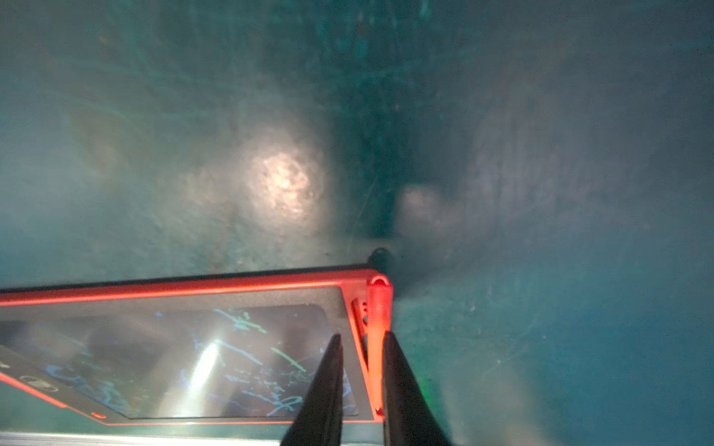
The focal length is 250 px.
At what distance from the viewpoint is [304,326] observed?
0.107 meters

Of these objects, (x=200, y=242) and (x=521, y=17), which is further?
(x=200, y=242)

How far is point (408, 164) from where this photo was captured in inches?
2.79

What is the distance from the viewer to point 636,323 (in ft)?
0.365

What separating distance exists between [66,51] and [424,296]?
0.124 m

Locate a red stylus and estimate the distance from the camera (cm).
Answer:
(379, 304), 9.1 cm

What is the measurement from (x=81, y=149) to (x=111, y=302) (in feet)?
0.208

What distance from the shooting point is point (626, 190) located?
0.074 m

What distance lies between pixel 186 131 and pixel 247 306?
65mm

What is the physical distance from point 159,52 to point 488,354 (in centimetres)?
16.7

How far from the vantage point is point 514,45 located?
0.179 feet

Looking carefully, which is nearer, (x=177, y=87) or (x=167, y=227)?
(x=177, y=87)

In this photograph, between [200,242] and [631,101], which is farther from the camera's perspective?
[200,242]

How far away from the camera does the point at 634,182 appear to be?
7.2 centimetres

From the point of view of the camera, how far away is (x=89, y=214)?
0.274ft

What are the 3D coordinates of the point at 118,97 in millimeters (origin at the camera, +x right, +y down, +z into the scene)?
(-60, -26, 62)

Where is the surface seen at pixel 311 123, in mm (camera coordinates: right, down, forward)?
(-12, -21, 65)

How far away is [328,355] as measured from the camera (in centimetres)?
8.1
